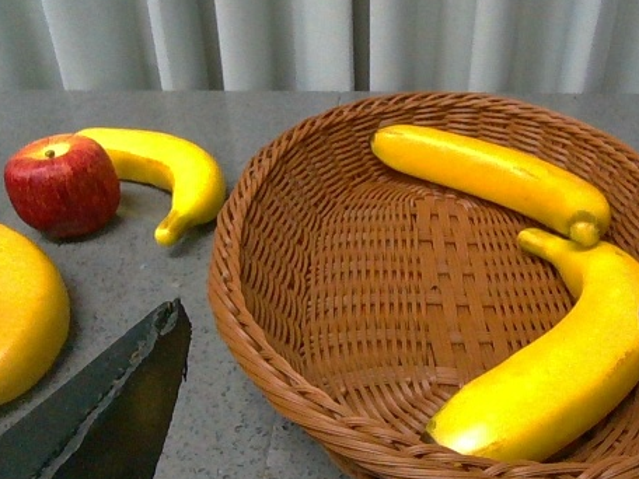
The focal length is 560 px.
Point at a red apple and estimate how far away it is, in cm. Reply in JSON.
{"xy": [63, 189], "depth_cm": 36.7}
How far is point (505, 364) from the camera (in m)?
0.242
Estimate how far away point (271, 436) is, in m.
0.258
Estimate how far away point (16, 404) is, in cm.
27.5
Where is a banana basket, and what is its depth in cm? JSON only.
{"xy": [369, 287], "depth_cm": 33.0}
